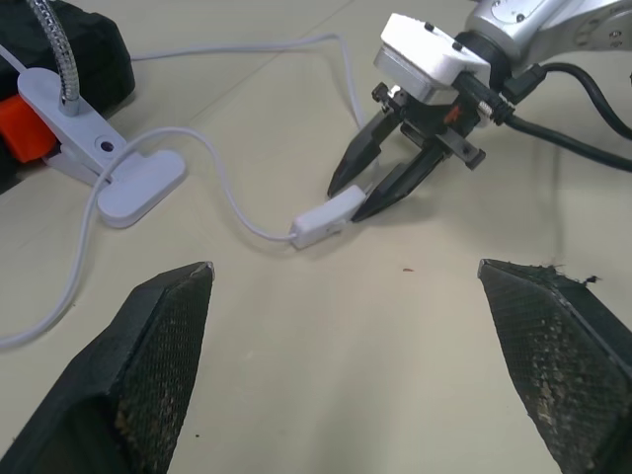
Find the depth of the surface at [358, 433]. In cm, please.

19.4 centimeters

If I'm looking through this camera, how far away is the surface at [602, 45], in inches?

9.7 inches

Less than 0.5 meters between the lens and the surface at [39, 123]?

Yes

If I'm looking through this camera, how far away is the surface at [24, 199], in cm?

28.3 centimeters

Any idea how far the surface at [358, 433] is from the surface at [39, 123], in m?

0.306 meters

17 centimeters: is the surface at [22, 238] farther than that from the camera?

Yes

